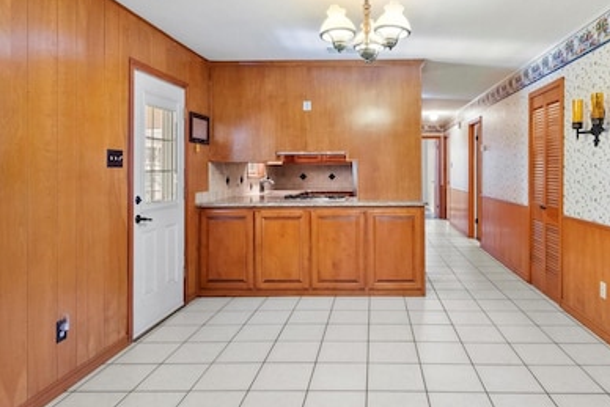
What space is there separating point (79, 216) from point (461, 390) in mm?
2533

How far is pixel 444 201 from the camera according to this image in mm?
9850

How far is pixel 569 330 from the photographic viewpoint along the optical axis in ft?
10.2

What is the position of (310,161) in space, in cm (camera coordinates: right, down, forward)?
(10, -51, 483)

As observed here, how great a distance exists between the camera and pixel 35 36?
2.41 meters

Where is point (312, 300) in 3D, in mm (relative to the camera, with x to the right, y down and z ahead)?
(109, 956, 4237)

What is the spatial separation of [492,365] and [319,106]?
3.05m

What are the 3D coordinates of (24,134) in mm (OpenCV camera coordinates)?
(-1432, -374, 2391)

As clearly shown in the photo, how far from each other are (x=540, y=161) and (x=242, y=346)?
3380mm

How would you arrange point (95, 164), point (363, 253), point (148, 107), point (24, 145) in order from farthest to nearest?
point (363, 253) > point (148, 107) > point (95, 164) > point (24, 145)

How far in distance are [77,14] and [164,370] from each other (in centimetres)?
230

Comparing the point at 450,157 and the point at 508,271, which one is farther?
the point at 450,157

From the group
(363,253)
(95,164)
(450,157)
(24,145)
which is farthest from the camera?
(450,157)

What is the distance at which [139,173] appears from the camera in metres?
3.43

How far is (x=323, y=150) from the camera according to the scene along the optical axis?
181 inches

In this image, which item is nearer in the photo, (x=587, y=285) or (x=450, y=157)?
(x=587, y=285)

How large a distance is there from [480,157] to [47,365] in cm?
592

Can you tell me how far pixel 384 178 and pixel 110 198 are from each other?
2.63 meters

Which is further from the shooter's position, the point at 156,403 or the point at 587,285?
the point at 587,285

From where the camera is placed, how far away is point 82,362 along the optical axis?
290 cm

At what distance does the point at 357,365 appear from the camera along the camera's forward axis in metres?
2.78

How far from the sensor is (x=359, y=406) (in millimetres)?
2312

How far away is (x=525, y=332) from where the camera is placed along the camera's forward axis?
3.12 metres
